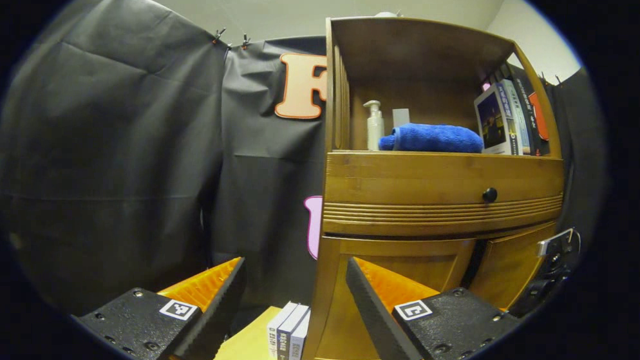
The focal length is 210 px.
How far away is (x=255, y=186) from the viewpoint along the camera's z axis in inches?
24.31

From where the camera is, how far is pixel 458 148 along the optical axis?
0.284 meters

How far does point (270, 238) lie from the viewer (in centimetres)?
63.9

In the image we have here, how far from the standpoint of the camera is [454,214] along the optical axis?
0.256 meters

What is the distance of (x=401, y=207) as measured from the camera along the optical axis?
0.275 metres

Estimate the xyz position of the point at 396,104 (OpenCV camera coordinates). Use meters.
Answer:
(0.258, -0.276, 0.604)

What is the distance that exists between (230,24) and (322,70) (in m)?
0.800

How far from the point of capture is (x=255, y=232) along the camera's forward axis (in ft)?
2.014

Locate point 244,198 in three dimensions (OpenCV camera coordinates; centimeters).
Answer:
(-23.1, 6.9, 60.8)

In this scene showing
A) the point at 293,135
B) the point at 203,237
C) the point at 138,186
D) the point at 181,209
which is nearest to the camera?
the point at 138,186

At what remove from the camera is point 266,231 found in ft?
2.057

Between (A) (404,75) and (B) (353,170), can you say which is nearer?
(B) (353,170)

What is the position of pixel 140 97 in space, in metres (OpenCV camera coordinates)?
(-0.426, -0.219, 0.315)

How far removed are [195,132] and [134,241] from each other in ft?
1.240

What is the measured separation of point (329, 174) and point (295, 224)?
412 millimetres

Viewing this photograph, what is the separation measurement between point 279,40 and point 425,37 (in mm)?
638

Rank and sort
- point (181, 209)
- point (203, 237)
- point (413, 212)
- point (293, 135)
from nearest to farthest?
1. point (413, 212)
2. point (181, 209)
3. point (203, 237)
4. point (293, 135)

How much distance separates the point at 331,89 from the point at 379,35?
287mm

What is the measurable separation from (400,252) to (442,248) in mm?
69

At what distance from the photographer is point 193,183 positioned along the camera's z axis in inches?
18.69

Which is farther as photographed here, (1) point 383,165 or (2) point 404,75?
(2) point 404,75

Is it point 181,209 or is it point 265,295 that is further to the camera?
point 265,295

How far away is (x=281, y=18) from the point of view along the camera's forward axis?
76.3 cm
